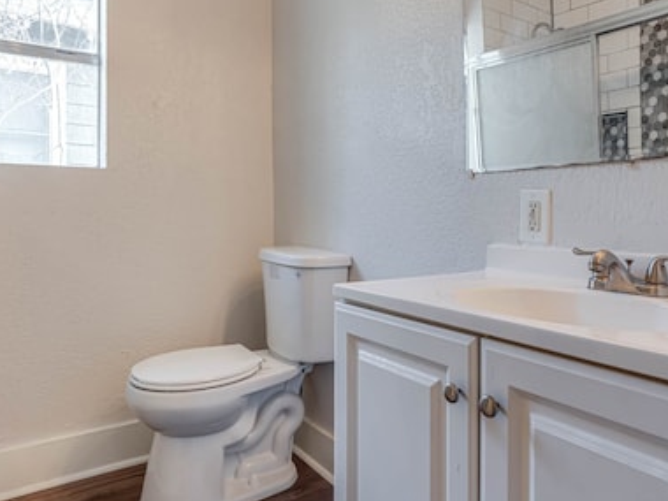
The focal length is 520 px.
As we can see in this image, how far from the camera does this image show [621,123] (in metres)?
1.03

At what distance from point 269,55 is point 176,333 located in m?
1.20

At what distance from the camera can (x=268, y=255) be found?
6.26 ft

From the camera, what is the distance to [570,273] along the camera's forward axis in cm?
111

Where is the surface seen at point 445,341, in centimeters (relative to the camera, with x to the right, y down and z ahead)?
(18, 14, 85)

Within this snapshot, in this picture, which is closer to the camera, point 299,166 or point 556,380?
point 556,380

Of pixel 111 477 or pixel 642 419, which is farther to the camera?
pixel 111 477

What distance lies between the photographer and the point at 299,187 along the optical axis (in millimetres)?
2081

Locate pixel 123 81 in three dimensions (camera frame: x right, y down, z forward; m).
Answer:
(-0.76, -0.62, 1.92)

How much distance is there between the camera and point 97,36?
2.00 m

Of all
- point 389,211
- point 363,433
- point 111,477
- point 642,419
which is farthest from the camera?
point 111,477

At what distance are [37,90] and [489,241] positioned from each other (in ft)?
5.66

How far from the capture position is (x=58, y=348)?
1917 millimetres

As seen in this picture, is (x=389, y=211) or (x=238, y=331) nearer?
(x=389, y=211)

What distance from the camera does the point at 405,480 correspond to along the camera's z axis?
0.94 metres

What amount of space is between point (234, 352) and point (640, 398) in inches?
57.7

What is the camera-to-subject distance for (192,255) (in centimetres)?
212

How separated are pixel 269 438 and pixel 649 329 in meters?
1.36

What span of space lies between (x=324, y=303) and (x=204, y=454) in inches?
23.0

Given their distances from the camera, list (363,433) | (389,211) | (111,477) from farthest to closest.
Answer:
1. (111,477)
2. (389,211)
3. (363,433)

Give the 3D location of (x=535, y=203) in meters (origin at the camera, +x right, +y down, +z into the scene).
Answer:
(0.47, -0.11, 1.19)

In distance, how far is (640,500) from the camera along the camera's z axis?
1.95 feet

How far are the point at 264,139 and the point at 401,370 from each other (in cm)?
152
